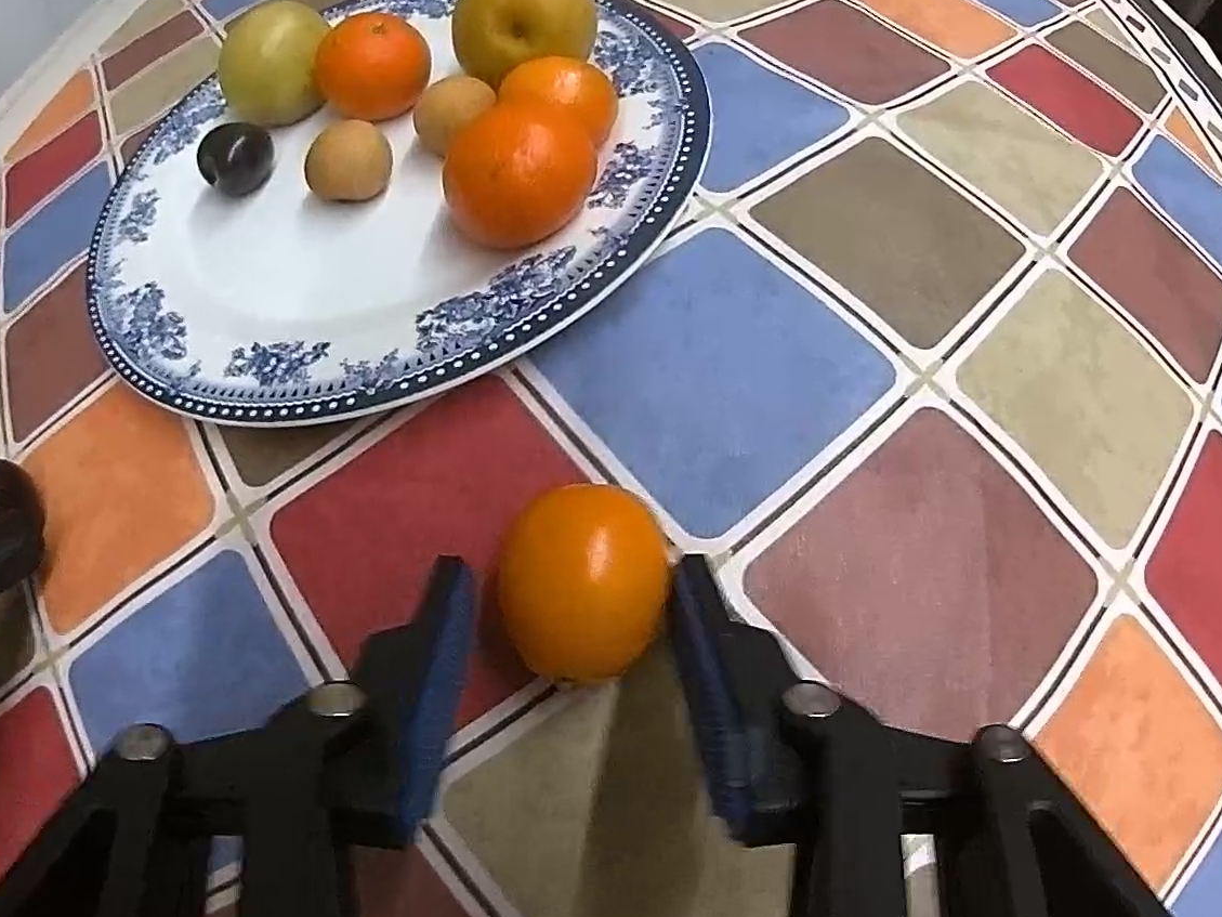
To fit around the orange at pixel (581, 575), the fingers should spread 0.030 meters.
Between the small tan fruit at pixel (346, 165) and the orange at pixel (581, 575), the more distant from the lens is the small tan fruit.
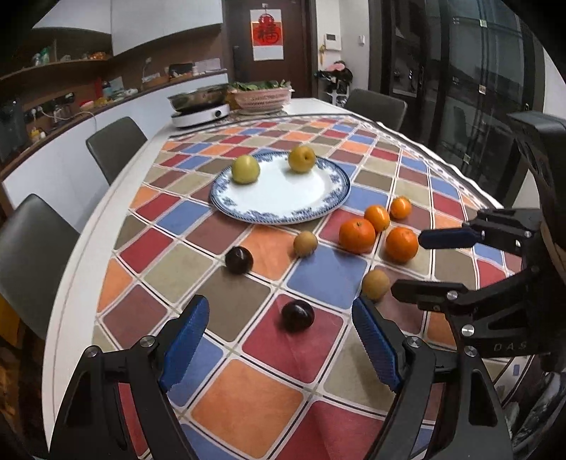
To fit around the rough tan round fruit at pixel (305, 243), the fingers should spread 0.028 meters.
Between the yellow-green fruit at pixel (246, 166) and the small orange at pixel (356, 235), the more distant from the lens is the yellow-green fruit.
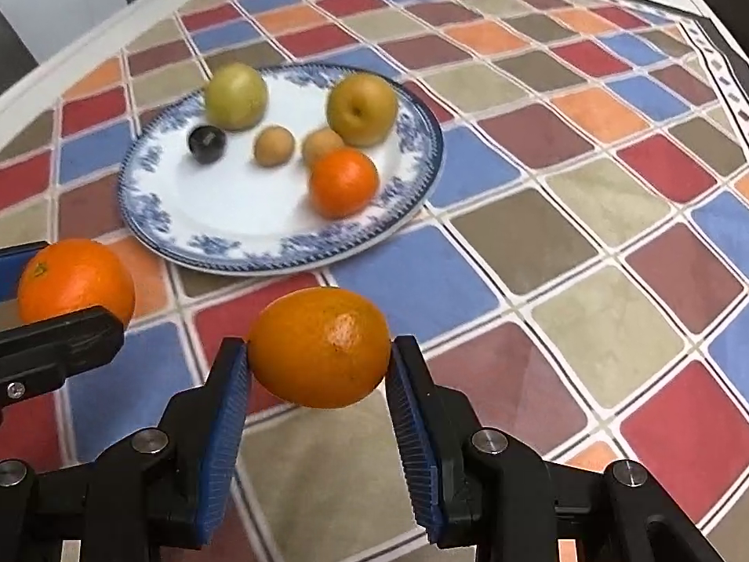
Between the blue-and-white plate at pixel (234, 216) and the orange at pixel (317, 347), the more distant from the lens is the blue-and-white plate.
